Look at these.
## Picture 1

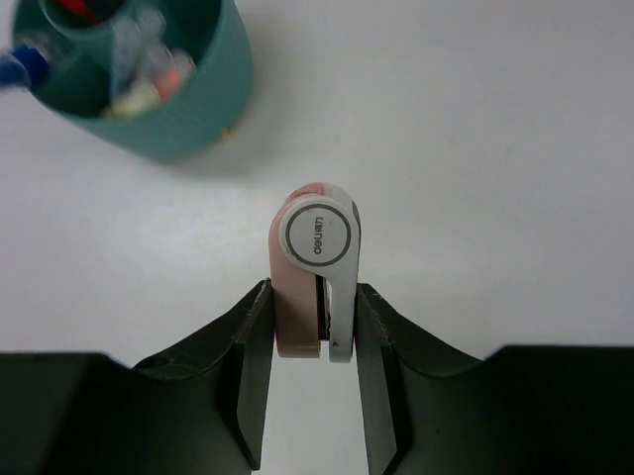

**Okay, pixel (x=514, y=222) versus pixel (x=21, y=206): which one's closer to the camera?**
Pixel (x=514, y=222)

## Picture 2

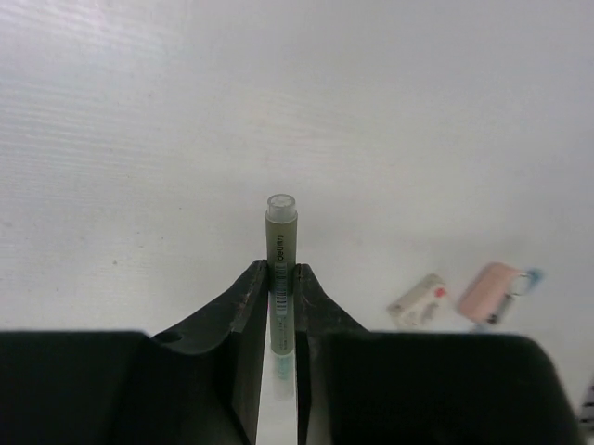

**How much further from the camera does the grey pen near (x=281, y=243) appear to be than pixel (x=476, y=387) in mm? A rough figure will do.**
99 mm

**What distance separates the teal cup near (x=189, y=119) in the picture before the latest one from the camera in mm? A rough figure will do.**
283 mm

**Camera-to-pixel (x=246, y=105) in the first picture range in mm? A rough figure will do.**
318 mm

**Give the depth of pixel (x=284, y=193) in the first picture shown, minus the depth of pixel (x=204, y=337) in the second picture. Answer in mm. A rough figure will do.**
234 mm

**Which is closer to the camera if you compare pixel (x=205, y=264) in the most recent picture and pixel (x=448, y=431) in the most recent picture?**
Pixel (x=448, y=431) in the most recent picture

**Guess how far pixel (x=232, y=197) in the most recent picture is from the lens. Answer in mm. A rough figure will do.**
245 mm

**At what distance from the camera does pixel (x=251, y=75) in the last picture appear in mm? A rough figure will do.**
224 mm

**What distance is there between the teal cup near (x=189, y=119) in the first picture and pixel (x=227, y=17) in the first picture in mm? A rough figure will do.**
73 mm

